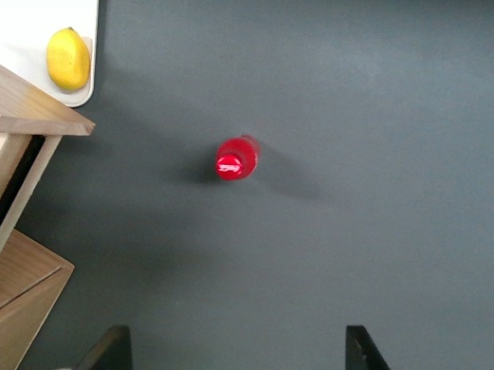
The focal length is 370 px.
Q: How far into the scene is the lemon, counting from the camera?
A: 49.6cm
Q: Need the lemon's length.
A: 8.2cm
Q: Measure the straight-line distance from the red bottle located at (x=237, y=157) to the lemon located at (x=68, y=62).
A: 29.8cm
